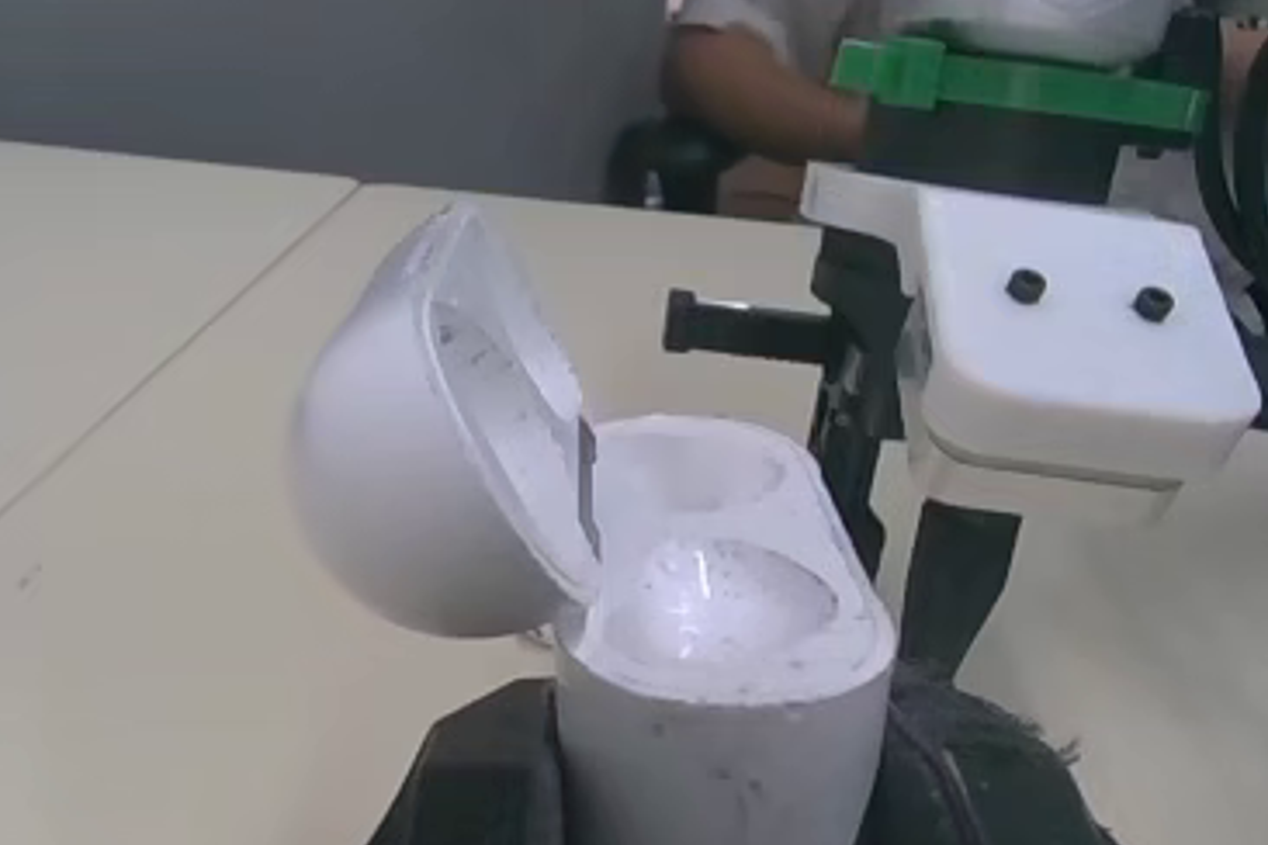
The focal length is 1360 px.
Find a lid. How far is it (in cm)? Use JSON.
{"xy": [438, 448], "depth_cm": 7.5}
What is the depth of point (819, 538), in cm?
8.8
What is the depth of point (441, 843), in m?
0.071
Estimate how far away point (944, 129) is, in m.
0.236
